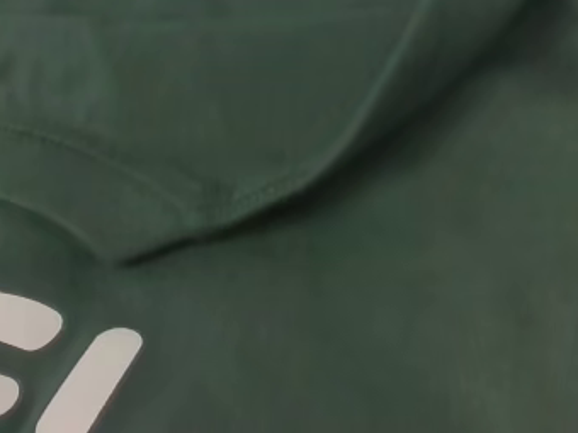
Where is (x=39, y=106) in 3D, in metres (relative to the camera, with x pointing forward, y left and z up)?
(0.309, 0.076, 0.034)

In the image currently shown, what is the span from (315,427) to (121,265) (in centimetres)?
7.2

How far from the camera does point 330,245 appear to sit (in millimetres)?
257

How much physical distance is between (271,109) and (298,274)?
0.05m

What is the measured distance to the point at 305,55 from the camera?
0.29 meters

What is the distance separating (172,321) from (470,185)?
0.264 ft

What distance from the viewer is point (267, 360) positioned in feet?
0.80

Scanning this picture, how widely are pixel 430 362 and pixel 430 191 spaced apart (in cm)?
4.6

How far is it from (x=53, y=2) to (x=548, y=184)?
0.17 metres

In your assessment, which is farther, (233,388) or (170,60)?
(170,60)

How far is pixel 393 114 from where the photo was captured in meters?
0.27

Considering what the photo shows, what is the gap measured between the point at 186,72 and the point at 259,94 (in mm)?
26

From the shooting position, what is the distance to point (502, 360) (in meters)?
0.23

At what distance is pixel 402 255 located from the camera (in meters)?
0.25

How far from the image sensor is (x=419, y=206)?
0.26 m

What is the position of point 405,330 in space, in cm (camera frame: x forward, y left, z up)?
(23.9, -2.6, -2.6)

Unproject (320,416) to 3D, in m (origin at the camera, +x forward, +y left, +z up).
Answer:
(0.232, -0.007, -0.044)

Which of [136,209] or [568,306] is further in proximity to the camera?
[136,209]

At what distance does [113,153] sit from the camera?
29.2 centimetres

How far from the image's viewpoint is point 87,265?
273mm

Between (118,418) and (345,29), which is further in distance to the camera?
(345,29)
